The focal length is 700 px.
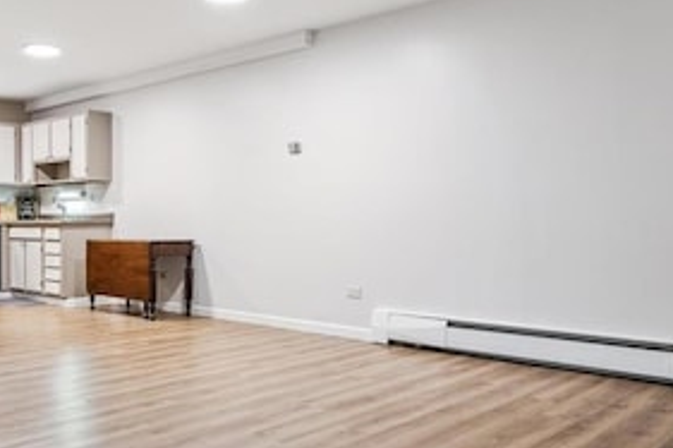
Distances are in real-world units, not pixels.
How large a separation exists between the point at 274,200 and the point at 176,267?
1.50m

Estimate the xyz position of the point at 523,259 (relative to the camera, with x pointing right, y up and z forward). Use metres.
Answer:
(1.19, -0.24, 4.82)

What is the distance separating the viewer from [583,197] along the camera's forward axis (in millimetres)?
4594

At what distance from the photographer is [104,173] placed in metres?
7.66

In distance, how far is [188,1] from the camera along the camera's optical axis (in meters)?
4.87

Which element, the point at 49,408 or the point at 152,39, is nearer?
the point at 49,408

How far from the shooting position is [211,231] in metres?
6.73

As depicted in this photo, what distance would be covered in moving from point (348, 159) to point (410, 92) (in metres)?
0.73

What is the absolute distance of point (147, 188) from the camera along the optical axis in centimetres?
735

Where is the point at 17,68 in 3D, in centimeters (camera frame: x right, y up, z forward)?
(-324, 158, 677)

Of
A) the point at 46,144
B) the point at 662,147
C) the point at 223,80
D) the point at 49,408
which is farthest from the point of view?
the point at 46,144

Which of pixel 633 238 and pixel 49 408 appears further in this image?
pixel 633 238

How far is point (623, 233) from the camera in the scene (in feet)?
14.6

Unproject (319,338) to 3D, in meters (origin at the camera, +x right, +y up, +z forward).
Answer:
(-0.16, -0.92, 5.62)

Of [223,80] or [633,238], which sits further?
[223,80]

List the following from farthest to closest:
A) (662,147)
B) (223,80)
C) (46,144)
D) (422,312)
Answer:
(46,144) > (223,80) > (422,312) > (662,147)

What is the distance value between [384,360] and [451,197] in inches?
49.3

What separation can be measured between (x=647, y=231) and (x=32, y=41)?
4.89 meters

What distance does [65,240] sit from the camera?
24.4ft

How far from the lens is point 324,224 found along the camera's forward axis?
585 centimetres

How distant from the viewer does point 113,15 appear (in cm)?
514

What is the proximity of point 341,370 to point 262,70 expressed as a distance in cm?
303

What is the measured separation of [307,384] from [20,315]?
13.2ft
